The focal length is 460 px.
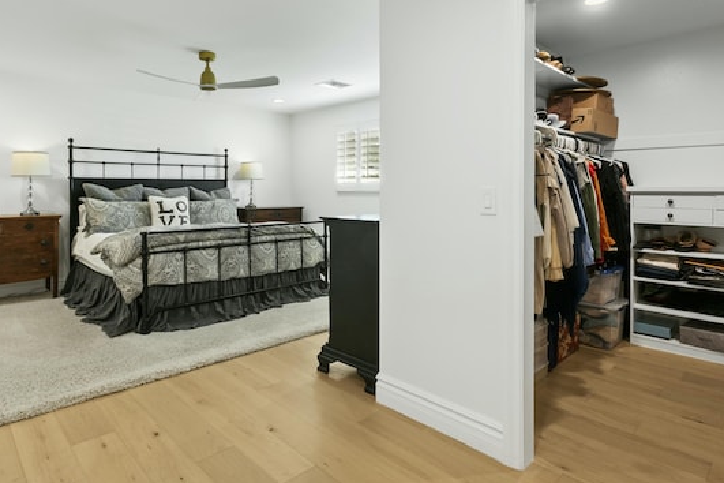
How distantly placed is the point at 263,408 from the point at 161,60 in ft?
11.2

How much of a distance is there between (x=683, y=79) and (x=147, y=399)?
13.9ft

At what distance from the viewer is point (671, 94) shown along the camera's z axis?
3.59m

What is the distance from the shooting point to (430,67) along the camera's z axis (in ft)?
7.08

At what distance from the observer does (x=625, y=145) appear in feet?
12.5

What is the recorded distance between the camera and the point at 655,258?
3.40 m

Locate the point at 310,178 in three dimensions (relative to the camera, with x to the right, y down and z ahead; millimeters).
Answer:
(-796, -968, 7025)

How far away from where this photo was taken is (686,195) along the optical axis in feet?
10.5

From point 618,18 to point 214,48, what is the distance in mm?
3090

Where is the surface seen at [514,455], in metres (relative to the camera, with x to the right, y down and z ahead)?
(0.61, 0.86, 1.91)

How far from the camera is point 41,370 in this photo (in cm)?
275

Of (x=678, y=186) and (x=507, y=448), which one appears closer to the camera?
(x=507, y=448)

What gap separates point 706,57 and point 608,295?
6.09 ft

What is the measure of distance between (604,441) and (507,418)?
561 mm

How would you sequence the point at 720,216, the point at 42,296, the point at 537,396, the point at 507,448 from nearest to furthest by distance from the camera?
the point at 507,448 < the point at 537,396 < the point at 720,216 < the point at 42,296

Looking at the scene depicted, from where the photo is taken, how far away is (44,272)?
451 centimetres

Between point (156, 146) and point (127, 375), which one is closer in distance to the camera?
point (127, 375)

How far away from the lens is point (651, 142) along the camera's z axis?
368cm

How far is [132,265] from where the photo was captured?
3.53 m

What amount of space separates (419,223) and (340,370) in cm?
119

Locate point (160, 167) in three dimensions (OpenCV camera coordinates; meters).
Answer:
(-2.58, -0.95, 5.81)

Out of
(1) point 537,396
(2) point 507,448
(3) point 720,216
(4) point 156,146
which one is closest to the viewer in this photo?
(2) point 507,448

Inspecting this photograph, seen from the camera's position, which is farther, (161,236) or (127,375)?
(161,236)
